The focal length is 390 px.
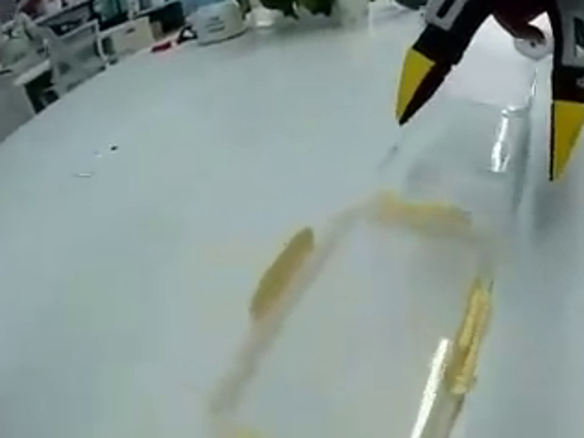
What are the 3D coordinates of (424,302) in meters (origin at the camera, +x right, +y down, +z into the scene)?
(0.071, 0.044, 0.199)

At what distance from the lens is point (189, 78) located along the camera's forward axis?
0.64 m

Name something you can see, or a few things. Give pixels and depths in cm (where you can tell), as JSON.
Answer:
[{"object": "white desk", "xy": [80, 257], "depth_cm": 29.9}, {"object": "clear plastic food container", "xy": [359, 357]}]

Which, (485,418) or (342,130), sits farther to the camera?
(342,130)

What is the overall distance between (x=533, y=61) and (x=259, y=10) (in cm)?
70.6

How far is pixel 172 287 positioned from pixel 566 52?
11.15 inches

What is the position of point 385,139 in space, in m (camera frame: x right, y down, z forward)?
(0.081, -0.073, 0.342)

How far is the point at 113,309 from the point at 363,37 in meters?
0.62

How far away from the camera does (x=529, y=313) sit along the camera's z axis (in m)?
0.18

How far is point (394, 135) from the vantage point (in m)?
0.35

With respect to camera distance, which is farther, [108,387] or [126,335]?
[126,335]

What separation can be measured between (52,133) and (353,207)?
25.18 inches

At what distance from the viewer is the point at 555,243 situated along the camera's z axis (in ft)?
0.70

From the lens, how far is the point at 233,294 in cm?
23.1

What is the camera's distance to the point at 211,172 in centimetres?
35.1

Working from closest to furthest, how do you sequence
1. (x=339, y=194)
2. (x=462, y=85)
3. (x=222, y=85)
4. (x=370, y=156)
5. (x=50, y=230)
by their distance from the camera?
(x=339, y=194), (x=370, y=156), (x=50, y=230), (x=462, y=85), (x=222, y=85)

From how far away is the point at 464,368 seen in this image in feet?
0.49

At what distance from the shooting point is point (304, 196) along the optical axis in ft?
0.96
